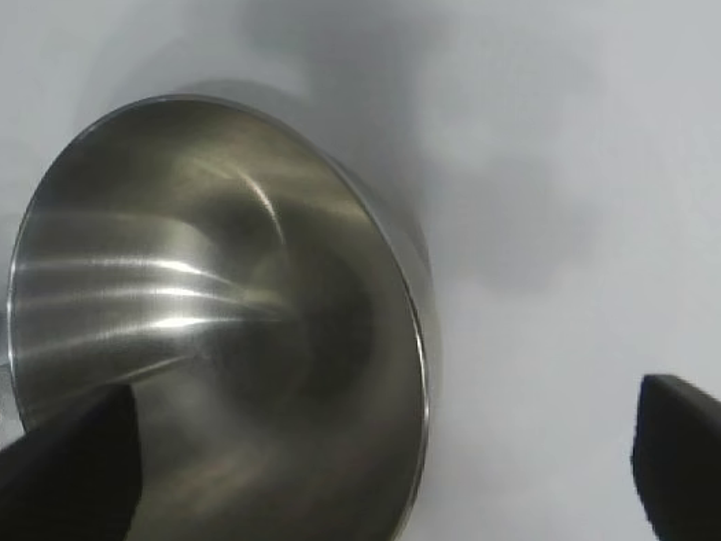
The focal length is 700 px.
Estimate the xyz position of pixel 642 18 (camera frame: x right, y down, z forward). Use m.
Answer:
(0.103, -0.093, 0.256)

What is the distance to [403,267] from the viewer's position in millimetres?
220

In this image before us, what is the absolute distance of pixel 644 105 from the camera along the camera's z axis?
0.256 metres

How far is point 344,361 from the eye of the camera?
0.305 m

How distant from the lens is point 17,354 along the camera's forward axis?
29.3 centimetres

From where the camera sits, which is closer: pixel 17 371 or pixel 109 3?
pixel 17 371

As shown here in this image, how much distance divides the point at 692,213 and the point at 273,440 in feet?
0.640

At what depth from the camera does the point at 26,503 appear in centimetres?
8.8

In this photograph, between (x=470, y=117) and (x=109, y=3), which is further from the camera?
(x=109, y=3)

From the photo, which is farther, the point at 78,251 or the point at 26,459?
the point at 78,251

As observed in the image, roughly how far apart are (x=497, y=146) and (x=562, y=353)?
8.5cm

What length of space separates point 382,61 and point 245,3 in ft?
0.257

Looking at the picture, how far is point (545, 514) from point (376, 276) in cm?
11.4

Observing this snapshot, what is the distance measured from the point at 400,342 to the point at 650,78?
0.139m

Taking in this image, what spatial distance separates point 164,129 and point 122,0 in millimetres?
134

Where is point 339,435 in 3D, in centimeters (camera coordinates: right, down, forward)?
(-0.9, 7.0, 30.3)

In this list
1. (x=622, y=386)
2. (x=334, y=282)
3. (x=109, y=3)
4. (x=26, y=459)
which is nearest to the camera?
(x=26, y=459)

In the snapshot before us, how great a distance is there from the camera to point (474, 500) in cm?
28.6

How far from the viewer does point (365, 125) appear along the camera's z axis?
0.304 m

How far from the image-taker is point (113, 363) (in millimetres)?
315

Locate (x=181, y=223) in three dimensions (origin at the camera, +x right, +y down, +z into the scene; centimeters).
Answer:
(-8.0, -2.1, 31.6)

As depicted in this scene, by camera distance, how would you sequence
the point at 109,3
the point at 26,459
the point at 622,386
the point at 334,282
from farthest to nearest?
the point at 109,3, the point at 334,282, the point at 622,386, the point at 26,459

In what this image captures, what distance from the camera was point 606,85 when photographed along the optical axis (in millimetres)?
262
